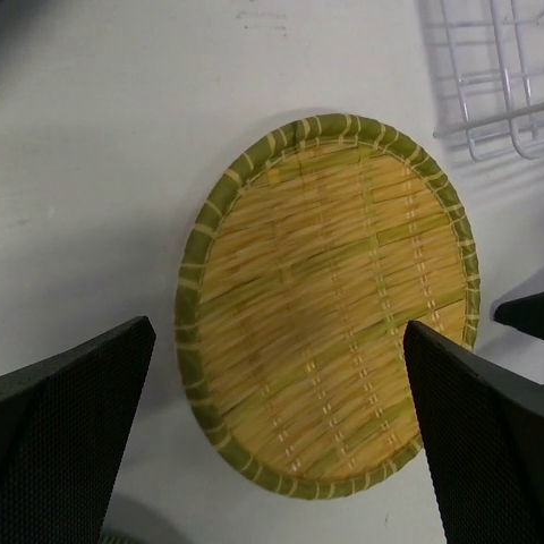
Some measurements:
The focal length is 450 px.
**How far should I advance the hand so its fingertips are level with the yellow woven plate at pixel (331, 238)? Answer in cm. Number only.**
6.2

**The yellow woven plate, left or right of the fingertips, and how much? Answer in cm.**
right: 2.3

